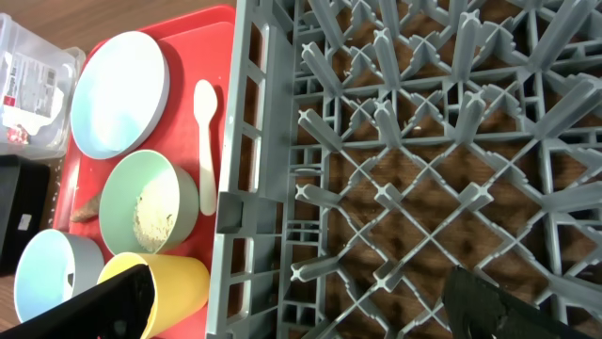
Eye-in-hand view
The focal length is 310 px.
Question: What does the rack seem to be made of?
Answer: Grey plastic

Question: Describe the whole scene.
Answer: A grey dish rack with rows of upright prongs stands empty on a brown wooden surface. To its left is a red tray holding a white spoon, a pale bluish-white dish, a light green cup or bowl with something pale inside, and a yellow cup. A clear plastic container is at the upper left, and dark gripper parts show at the bottom edges.

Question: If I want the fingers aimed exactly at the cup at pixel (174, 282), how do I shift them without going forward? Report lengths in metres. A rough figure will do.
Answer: left 0.11, down 0.13

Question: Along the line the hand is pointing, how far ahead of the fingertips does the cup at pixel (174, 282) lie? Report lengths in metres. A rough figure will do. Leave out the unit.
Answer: 0.13

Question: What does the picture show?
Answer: It shows an empty grey dish rack beside a red tray with pastel-coloured dishes and a white spoon, seen from above.

